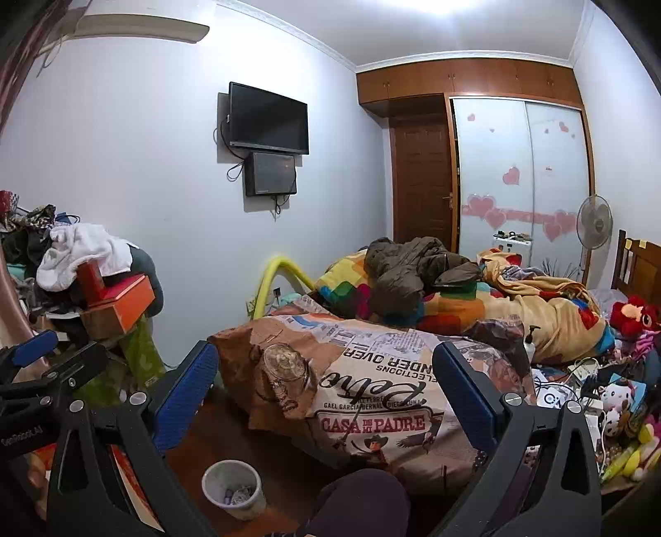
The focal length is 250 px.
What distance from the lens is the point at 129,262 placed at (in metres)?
0.697

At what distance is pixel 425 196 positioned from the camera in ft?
9.587

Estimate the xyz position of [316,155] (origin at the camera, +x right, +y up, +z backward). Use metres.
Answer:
(-0.048, 1.002, -2.003)

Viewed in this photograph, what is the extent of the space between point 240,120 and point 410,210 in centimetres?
245.7

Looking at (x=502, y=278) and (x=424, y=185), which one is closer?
(x=502, y=278)

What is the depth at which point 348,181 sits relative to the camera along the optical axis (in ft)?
8.037

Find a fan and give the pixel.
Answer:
(595, 223)

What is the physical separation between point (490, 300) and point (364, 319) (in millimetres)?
531

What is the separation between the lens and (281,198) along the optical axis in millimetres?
1773

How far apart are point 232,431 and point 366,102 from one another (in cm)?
315.3

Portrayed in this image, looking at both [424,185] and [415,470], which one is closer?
[415,470]

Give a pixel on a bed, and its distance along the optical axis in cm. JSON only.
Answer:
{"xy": [372, 393], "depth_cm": 57.0}

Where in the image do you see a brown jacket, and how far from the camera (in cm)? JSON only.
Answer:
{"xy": [413, 269], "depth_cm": 92.8}

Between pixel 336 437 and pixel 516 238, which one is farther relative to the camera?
pixel 516 238

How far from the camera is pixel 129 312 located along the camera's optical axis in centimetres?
59.8

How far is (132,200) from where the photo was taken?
0.950 metres

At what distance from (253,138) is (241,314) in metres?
1.131

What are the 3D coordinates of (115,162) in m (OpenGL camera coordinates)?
(-0.979, 0.528, -0.825)

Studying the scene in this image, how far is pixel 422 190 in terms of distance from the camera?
292.3 cm

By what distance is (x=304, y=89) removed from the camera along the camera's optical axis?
173.9cm
